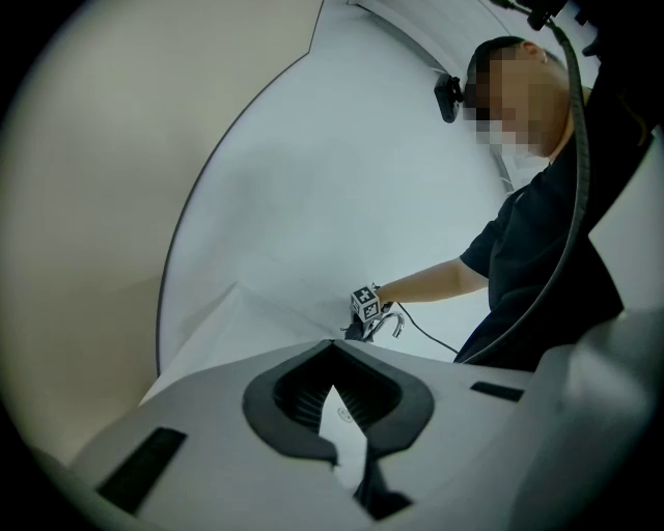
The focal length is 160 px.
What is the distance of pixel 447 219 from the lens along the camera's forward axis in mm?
840

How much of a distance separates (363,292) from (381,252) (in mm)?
243

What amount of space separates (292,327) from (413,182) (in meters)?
0.869

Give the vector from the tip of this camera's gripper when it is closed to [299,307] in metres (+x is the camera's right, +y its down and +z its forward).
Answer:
(-0.127, 0.103, 0.435)

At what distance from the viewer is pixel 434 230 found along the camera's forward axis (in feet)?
2.581

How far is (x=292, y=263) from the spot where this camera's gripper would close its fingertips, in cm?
44.0

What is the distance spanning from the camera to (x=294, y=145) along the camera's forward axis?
1.536 ft

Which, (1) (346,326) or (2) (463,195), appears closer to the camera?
(1) (346,326)

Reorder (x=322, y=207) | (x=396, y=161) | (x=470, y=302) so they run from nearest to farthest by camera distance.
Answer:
(x=322, y=207) < (x=396, y=161) < (x=470, y=302)

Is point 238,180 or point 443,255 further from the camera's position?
point 443,255

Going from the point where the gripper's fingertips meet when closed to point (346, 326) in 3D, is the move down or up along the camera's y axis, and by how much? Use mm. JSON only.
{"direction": "down", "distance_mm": 206}

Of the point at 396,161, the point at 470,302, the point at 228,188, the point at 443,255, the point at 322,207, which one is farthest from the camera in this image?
the point at 470,302

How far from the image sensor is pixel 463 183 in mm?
918

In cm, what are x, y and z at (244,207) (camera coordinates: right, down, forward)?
(-27.6, -17.5, 44.1)

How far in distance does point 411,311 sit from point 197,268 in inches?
37.19

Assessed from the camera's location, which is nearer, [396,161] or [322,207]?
[322,207]

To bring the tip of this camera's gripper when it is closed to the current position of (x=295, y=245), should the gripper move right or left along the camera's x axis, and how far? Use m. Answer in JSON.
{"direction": "left", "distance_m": 0.134}

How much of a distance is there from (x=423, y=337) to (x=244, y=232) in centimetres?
109.0

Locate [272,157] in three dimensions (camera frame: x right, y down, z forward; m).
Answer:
(-0.201, -0.356, 0.449)

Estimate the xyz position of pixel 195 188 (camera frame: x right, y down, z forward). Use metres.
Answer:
(-0.424, -0.234, 0.368)

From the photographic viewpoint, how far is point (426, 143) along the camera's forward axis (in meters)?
0.728

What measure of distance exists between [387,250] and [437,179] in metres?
0.603

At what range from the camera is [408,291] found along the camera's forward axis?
44.7 centimetres

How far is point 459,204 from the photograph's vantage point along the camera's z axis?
0.897 m

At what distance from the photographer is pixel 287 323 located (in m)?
0.524

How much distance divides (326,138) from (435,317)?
1127 mm

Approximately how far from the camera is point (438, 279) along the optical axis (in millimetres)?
397
